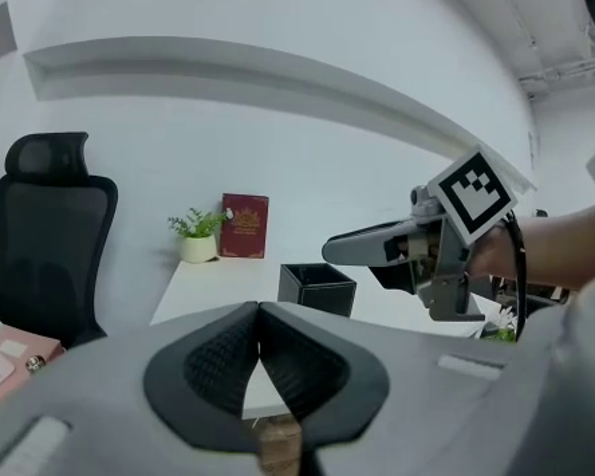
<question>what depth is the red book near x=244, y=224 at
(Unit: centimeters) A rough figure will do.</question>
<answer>67</answer>
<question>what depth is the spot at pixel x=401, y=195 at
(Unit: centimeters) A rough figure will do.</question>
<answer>101</answer>
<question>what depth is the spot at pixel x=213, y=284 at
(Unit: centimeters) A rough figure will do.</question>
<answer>47</answer>
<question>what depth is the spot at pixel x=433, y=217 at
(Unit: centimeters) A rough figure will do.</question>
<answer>18</answer>
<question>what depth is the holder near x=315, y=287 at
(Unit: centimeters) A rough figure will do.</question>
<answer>26</answer>
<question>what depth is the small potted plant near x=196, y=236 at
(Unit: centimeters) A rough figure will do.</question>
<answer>58</answer>
